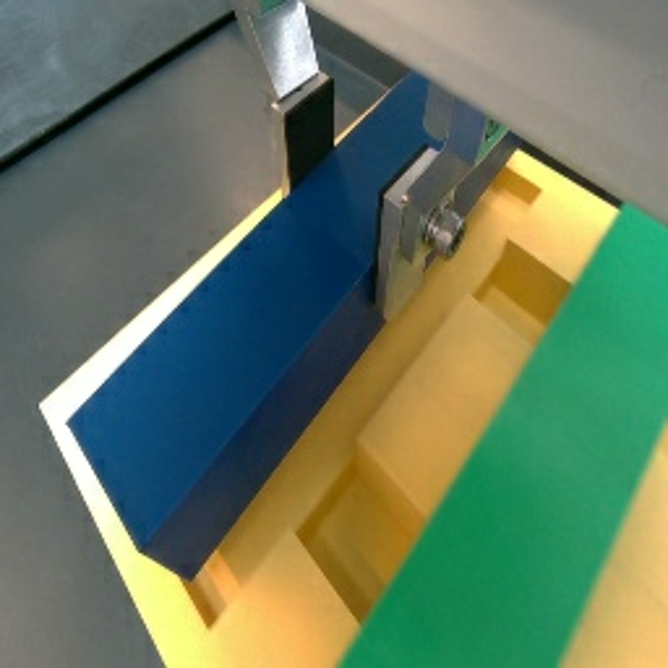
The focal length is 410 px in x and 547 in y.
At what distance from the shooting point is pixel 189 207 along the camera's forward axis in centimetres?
28.5

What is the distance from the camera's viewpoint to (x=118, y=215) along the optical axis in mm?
285

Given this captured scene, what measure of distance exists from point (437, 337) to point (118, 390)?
115mm

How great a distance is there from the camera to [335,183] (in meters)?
0.14

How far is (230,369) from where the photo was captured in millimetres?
111

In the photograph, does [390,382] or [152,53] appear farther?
[152,53]

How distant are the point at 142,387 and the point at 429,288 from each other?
0.12m

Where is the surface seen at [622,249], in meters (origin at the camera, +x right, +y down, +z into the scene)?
(0.107, -0.023, 0.145)

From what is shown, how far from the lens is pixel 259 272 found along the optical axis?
125 millimetres

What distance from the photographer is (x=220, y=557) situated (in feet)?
0.46

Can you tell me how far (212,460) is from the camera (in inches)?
3.99

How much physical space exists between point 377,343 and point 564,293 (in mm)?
85

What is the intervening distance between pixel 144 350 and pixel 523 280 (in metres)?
0.16

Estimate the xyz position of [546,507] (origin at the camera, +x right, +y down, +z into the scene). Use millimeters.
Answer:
(59, 35, 108)

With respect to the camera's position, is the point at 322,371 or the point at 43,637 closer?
the point at 322,371

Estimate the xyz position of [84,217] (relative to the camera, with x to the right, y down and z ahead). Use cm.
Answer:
(-17.1, -6.2, 28.6)

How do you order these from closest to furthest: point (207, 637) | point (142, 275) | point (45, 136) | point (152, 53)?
point (207, 637), point (142, 275), point (45, 136), point (152, 53)

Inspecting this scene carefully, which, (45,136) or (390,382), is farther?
(45,136)

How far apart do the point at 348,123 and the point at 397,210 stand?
0.23 m

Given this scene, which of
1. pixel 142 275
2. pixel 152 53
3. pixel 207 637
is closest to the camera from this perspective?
pixel 207 637

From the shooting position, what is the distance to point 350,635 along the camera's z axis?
0.394ft

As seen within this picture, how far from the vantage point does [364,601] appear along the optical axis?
0.473 ft
